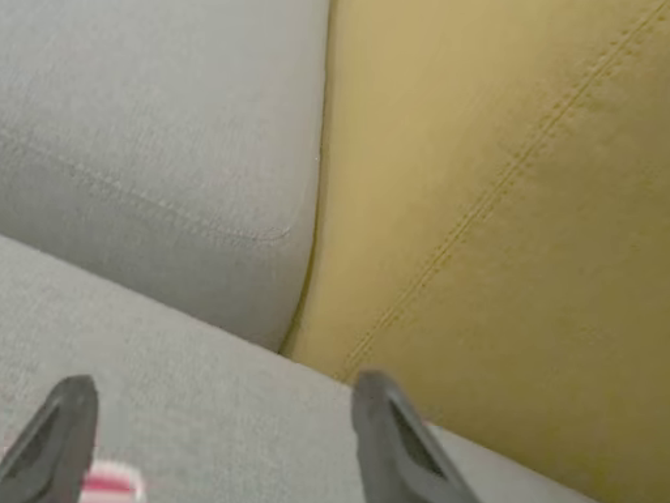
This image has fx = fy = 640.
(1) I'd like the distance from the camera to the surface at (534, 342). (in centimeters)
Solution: Approximately 40.4 cm
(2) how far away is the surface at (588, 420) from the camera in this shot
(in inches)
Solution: Approximately 16.6 in
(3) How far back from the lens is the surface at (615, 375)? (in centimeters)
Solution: Approximately 40.6 cm
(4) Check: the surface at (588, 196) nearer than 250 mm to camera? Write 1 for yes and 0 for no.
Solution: 0
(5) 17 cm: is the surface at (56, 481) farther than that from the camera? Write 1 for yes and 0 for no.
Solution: 0
